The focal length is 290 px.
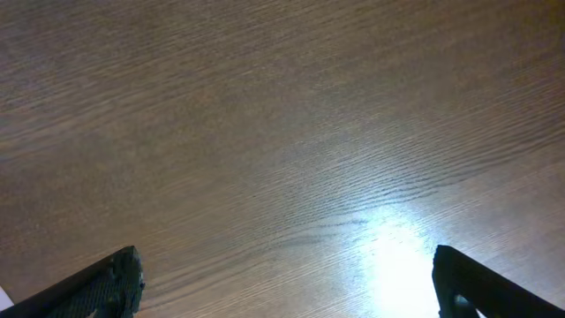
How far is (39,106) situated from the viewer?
0.221m

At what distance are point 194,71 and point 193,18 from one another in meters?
0.041

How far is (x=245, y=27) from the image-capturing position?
0.763 ft

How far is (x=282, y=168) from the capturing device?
10.16 inches

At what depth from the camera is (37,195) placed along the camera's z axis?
0.763 feet

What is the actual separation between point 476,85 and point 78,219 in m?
0.379

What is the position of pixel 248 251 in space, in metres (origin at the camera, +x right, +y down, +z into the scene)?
(-0.029, 0.087, 0.267)

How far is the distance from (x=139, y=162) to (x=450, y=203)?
11.76 inches

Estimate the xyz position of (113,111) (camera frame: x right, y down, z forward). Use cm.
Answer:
(-13.4, -3.7, 22.9)

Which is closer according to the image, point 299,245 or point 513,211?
point 299,245

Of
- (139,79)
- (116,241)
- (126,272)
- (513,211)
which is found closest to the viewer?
(126,272)

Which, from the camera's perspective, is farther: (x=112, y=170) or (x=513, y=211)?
(x=513, y=211)

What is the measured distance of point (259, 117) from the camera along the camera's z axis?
9.72 inches

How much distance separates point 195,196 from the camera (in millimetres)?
251

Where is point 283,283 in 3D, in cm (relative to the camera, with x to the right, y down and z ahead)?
(0.4, 12.3, 27.9)

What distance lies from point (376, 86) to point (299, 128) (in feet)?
0.260

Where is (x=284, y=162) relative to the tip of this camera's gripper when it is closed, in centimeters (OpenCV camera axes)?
(0.4, -3.1, 16.2)

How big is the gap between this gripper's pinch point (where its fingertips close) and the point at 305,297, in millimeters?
218

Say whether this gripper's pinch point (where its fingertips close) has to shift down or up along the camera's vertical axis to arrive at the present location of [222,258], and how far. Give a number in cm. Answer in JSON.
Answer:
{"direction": "down", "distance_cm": 5.8}

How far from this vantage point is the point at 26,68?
0.707 ft

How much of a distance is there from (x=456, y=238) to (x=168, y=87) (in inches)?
12.54

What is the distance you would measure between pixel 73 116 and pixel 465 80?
344 mm

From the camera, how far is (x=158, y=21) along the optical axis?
0.730 ft

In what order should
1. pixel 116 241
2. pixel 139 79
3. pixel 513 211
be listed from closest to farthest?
pixel 139 79 → pixel 116 241 → pixel 513 211

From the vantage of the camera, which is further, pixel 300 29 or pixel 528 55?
pixel 528 55

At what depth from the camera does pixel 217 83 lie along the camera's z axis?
0.778ft

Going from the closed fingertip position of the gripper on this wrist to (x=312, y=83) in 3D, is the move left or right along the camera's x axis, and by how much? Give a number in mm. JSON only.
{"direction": "right", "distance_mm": 28}
